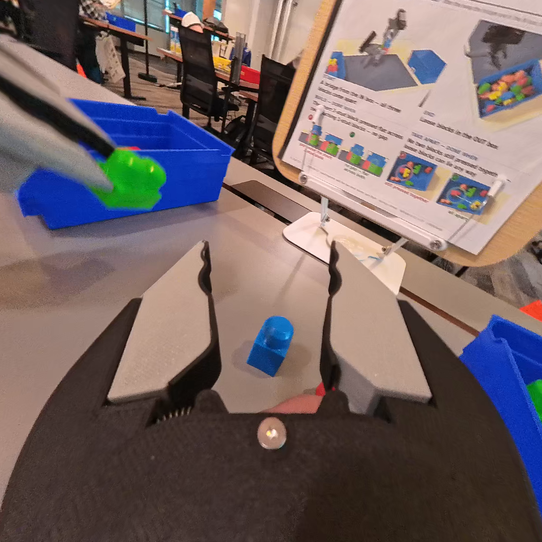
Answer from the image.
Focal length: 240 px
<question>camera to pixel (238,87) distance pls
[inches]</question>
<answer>89.4 in</answer>
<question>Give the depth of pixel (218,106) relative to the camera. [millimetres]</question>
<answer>2615 mm</answer>
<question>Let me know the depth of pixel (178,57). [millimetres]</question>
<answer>2536 mm</answer>
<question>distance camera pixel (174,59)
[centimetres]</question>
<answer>255.4 cm</answer>
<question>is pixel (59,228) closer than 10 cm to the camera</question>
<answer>no</answer>
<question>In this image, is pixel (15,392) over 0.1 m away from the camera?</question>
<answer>yes</answer>
